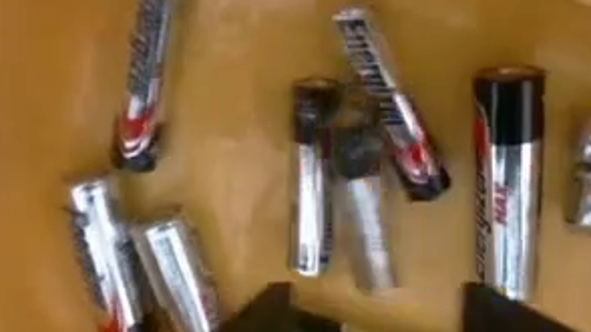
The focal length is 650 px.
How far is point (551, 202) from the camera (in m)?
0.139
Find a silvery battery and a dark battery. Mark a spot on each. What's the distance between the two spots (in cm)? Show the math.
Silvery battery: pixel (169, 252), depth ≈ 13.9 cm
Dark battery: pixel (505, 87), depth ≈ 12.1 cm
Gap in the image plane ≈ 7.4 cm
Depth gap = 13.9 - 12.1 = 1.8 cm
Total distance = √(gap in the image plane² + depth gap²) = √(7.4² + 1.8²) = 7.6 cm
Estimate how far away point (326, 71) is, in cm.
13.2
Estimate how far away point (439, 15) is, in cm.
12.5
